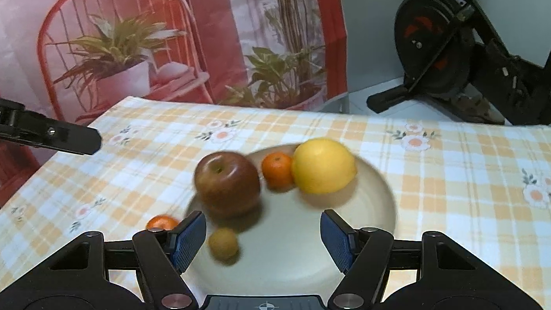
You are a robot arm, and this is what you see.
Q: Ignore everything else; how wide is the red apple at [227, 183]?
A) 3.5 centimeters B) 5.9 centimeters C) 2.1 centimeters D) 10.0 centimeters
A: B
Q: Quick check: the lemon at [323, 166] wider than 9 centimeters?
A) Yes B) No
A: B
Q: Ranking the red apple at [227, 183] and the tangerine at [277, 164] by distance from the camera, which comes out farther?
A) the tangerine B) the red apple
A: A
